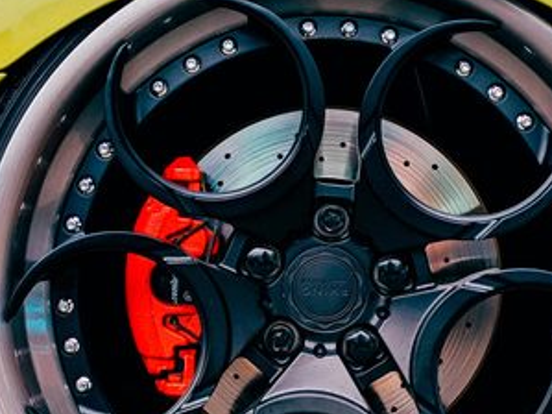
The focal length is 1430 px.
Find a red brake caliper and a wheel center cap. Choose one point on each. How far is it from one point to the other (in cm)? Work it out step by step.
Red brake caliper: pixel (167, 291), depth ≈ 124.3 cm
Wheel center cap: pixel (324, 289), depth ≈ 116.4 cm
Difference across the image ≈ 13.6 cm
Depth difference = 124.3 − 116.4 = 7.9 cm
Total distance = √(difference across the image² + depth difference²) = √(13.6² + 7.9²) = 15.7 cm
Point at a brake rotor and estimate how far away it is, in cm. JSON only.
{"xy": [444, 257], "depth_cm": 124.7}
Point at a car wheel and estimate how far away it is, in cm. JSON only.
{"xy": [318, 309], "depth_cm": 116.6}
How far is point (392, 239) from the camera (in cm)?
116.0
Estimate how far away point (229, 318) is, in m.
1.162
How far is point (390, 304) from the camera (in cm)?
117.1
